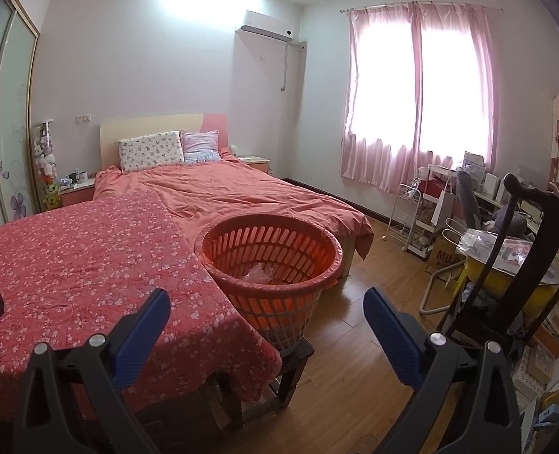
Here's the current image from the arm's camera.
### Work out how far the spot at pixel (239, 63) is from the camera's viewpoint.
approx. 8.0 feet

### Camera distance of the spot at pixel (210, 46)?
approx. 7.0 feet

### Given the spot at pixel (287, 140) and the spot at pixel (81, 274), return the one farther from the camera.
the spot at pixel (287, 140)

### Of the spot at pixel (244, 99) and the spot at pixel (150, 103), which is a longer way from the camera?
the spot at pixel (244, 99)

